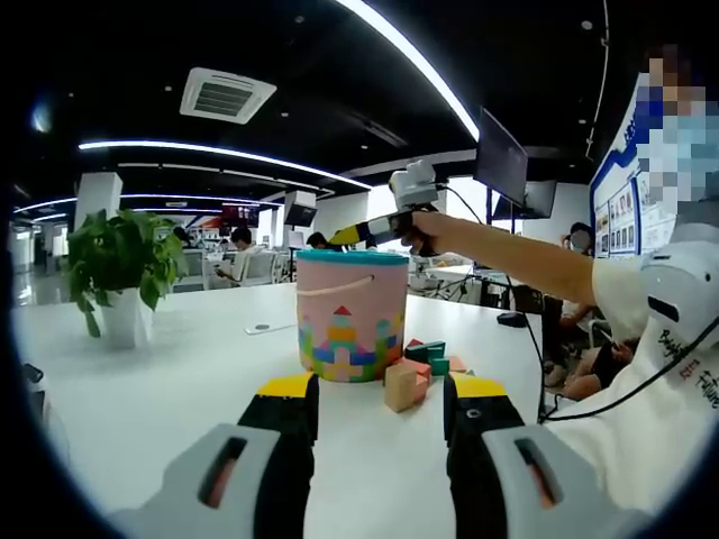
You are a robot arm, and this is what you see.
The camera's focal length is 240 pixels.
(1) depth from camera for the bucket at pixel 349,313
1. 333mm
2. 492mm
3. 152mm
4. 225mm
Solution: 1.
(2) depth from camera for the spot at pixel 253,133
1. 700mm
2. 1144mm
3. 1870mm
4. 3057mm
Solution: 4.
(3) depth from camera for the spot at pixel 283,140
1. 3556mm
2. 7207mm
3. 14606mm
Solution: 1.
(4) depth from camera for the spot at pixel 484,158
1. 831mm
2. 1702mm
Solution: 1.
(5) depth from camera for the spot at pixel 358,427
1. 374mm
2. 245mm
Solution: 2.
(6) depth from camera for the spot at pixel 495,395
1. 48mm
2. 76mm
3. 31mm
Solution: 2.
